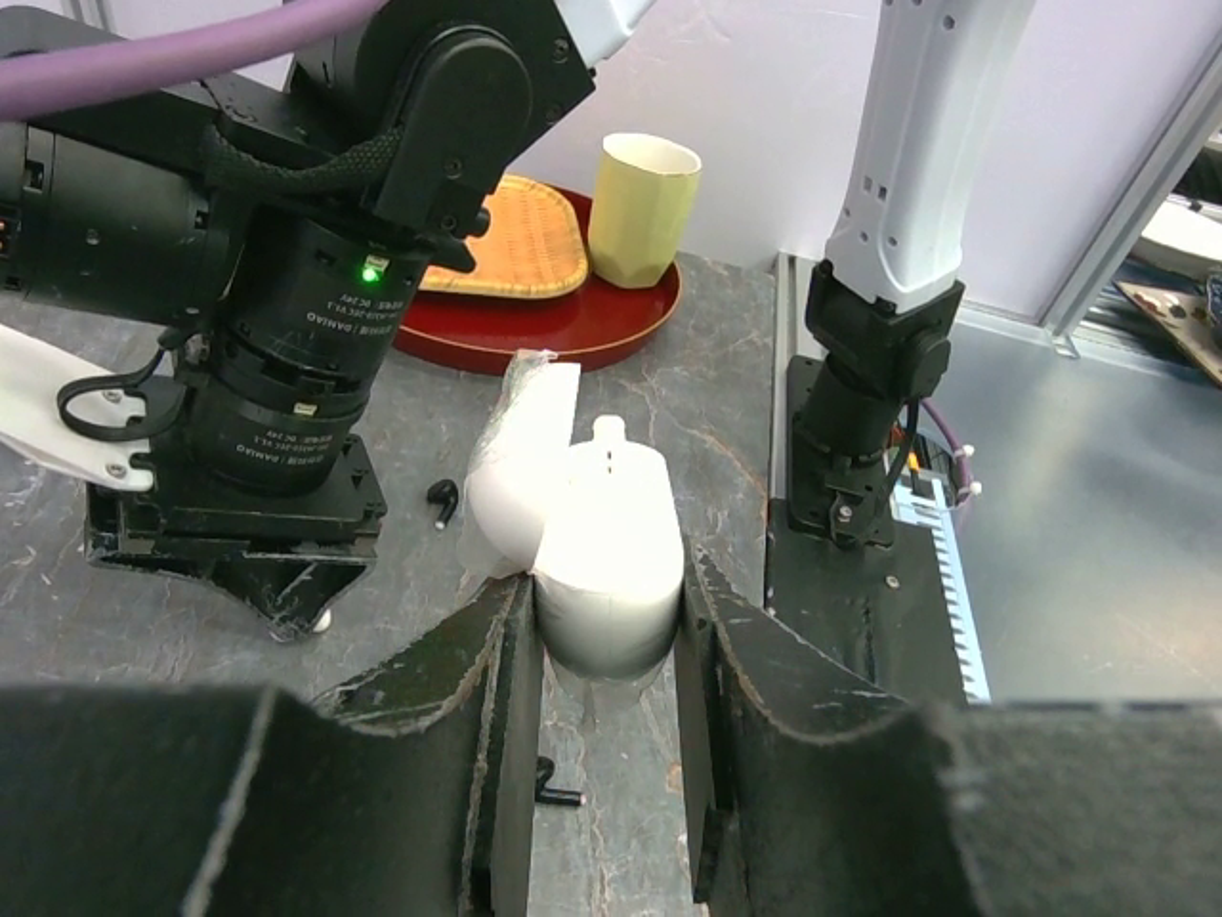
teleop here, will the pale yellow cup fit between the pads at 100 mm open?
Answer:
yes
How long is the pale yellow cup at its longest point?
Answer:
approx. 126 mm
